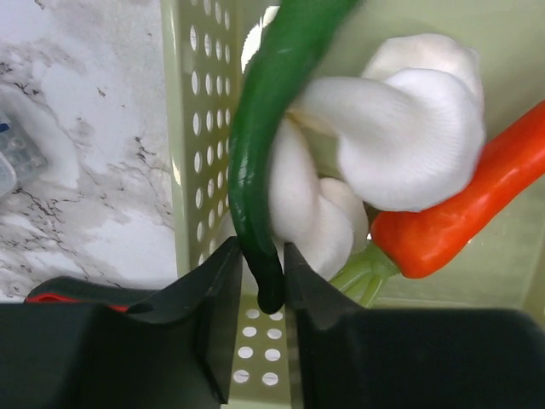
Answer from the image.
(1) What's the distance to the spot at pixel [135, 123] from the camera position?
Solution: 20.1 centimeters
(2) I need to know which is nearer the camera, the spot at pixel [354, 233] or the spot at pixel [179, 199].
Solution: the spot at pixel [179, 199]
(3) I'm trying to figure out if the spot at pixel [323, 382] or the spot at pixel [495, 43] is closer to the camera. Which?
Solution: the spot at pixel [323, 382]
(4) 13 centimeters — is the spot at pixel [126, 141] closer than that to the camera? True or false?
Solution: false
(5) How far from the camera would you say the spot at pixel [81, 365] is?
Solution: 3.5 centimeters
